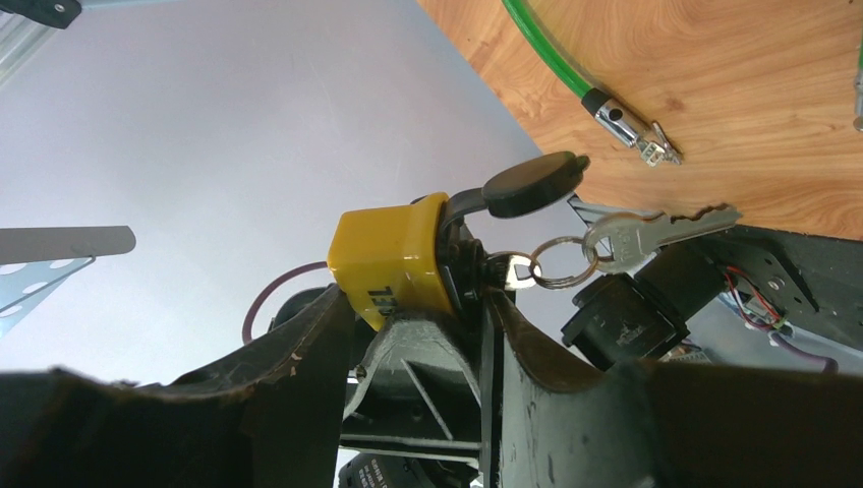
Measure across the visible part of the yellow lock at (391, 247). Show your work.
Real size ≈ 3.0 cm
Edge pixels: (383, 209), (404, 307)
Size in pixels = √((404 - 383)² + (307 - 209)²) = 100 px
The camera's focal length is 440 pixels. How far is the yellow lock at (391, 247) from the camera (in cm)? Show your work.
Distance from the camera = focal length · real size / size in pixels = 440 · 3.0 / 100 = 13.2 cm
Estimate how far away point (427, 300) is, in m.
0.127
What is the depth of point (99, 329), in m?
0.708
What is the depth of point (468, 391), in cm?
16.1
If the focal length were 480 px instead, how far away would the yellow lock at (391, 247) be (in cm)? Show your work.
Distance from the camera = focal length · real size / size in pixels = 480 · 3.0 / 100 = 14.4 cm
